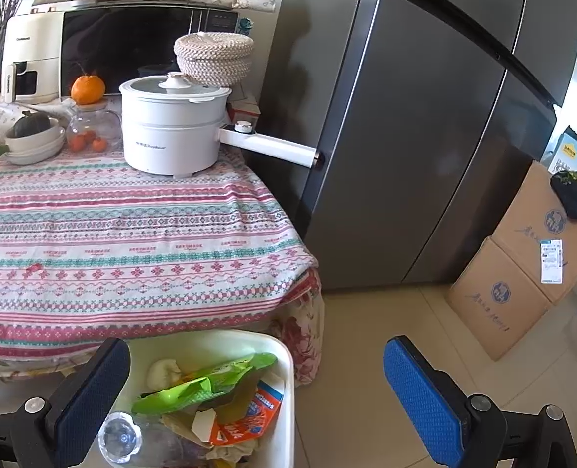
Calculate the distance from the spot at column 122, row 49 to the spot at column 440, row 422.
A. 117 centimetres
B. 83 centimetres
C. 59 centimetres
B. 83 centimetres
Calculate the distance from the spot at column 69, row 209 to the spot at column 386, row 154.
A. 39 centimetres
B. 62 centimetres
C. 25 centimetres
B. 62 centimetres
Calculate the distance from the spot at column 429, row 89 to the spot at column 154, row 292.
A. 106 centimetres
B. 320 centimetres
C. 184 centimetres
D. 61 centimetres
D. 61 centimetres
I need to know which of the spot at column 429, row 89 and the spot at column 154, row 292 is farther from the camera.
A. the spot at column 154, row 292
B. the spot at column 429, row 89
B. the spot at column 429, row 89
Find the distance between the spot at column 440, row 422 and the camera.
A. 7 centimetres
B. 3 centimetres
A. 7 centimetres
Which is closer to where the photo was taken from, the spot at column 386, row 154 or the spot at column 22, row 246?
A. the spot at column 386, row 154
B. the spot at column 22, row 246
B. the spot at column 22, row 246
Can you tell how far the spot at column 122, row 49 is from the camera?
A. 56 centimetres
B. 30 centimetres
A. 56 centimetres
